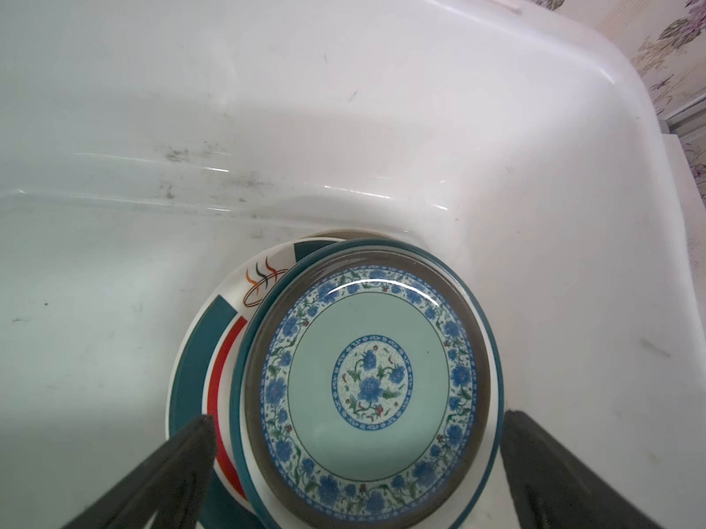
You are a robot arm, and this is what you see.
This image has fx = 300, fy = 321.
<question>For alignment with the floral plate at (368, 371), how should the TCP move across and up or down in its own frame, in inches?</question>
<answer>right 0.2 and down 2.3</answer>
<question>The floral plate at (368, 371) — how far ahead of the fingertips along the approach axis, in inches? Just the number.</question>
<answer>3.1</answer>
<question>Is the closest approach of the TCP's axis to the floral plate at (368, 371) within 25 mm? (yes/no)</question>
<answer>no</answer>
